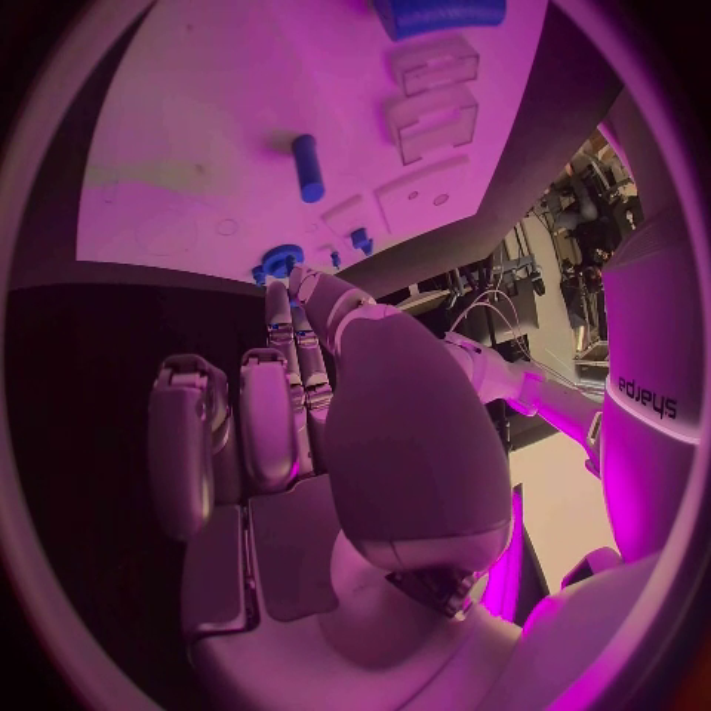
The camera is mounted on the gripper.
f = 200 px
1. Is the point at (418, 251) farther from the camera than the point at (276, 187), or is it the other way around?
The point at (418, 251).
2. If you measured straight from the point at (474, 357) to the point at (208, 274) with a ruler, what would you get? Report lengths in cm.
About 49.3 centimeters.
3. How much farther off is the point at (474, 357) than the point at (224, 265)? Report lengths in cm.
About 14.9 centimeters.
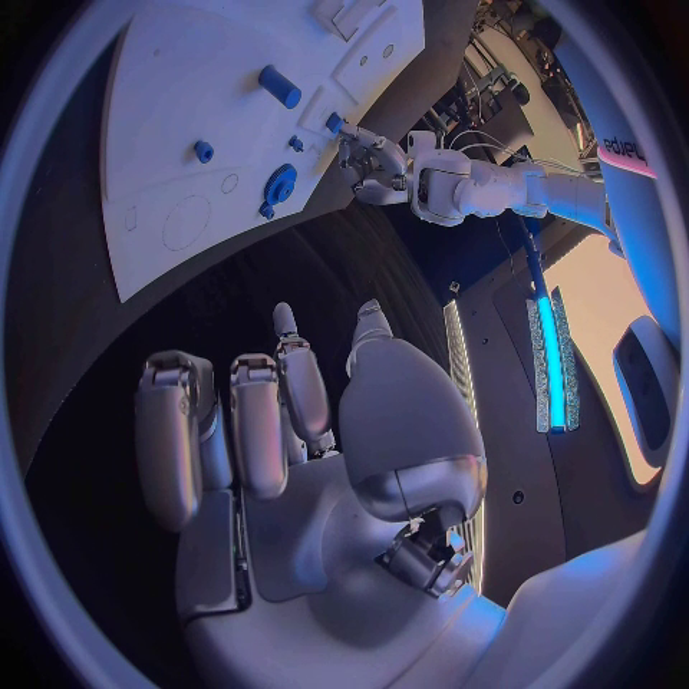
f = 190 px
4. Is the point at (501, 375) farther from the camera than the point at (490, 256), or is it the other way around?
The point at (490, 256).
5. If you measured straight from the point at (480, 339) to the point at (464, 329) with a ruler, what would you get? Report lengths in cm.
About 35.4 centimeters.
